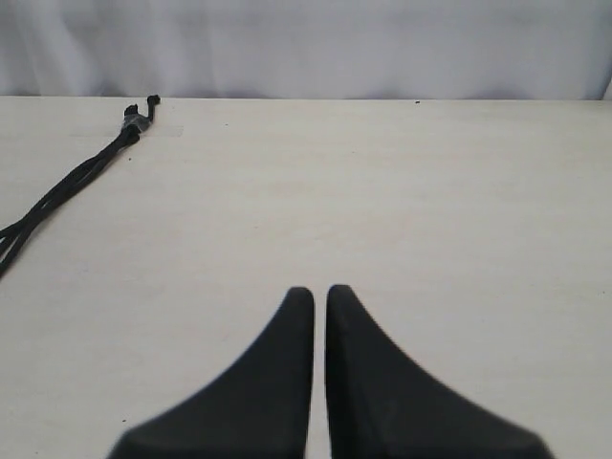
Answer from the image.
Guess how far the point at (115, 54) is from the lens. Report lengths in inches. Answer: The depth of the point at (115, 54) is 26.7in.
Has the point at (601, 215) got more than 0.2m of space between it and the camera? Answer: yep
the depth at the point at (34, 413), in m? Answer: In camera coordinates, the point at (34, 413) has a depth of 0.296m.
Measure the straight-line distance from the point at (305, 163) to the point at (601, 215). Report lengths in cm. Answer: The point at (601, 215) lies at a distance from the point at (305, 163) of about 30.5cm.
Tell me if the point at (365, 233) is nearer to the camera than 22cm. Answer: nope
